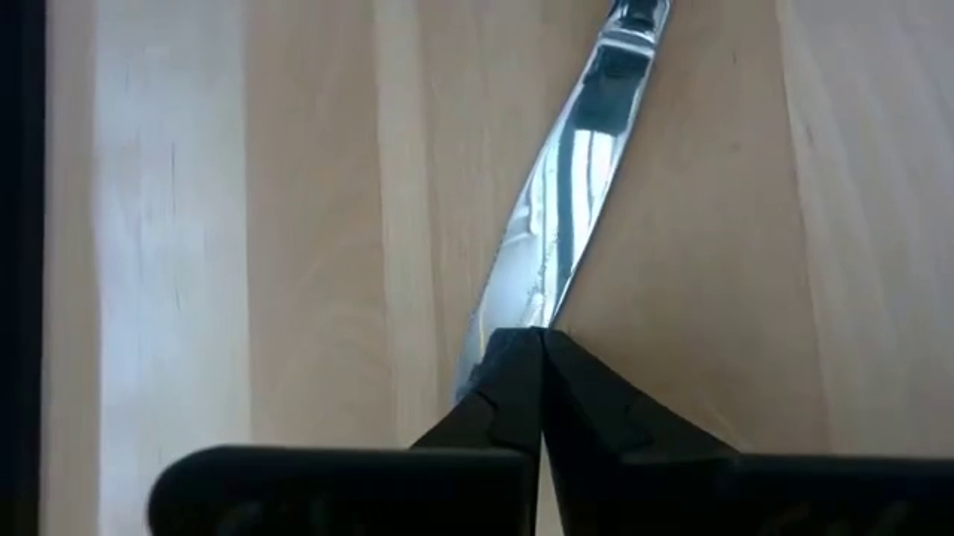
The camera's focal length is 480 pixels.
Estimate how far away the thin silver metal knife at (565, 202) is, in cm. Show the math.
True span ~ 1.4 cm
Opposite edges: (525, 186), (599, 216)
Span in the image = sqrt((599 - 525)**2 + (216 - 186)**2) = 80 px
Depth = focal length * true span / span in the image = 480 * 1.4 / 80 = 8.4 cm
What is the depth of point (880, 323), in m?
0.07
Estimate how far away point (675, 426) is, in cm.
6.2
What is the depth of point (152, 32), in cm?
12.5
